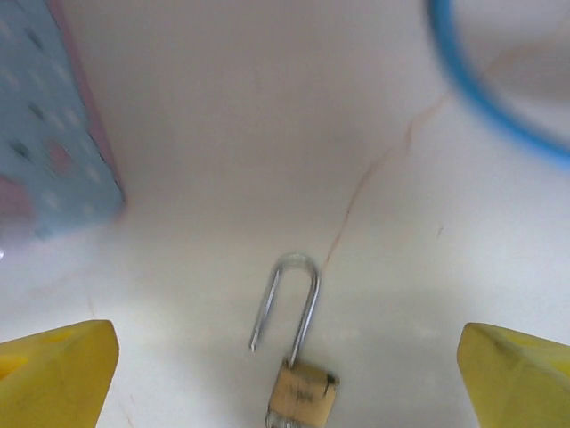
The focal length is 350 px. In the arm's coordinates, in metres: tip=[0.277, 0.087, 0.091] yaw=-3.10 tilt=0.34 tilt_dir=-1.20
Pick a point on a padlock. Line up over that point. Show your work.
Padlock: at (303, 392)
Going straight down, the gripper lands at: (305, 260)
Gap right in the picture ≈ 0.000 m
Gap up in the picture ≈ -0.063 m
Picture right, in the arm's axes = (cos(yaw), sin(yaw)) = (cos(-3.10), sin(-3.10)) = (-0.999, -0.042)
Picture up, in the arm's axes = (-sin(yaw), cos(yaw)) = (0.042, -0.999)
Move = gap right * picture right + gap up * picture up = 0.000 * (-0.999, -0.042) + (-0.063) * (0.042, -0.999) = (-0.003, 0.063) m
Goal = tip + move = (0.277, 0.087) + (-0.003, 0.063) = (0.274, 0.150) m
Distance to move = sqrt((-0.003)^2 + 0.063^2) = 0.063 m
Lined up already (within 0.02 m)? 0.063 >= 0.02, so no
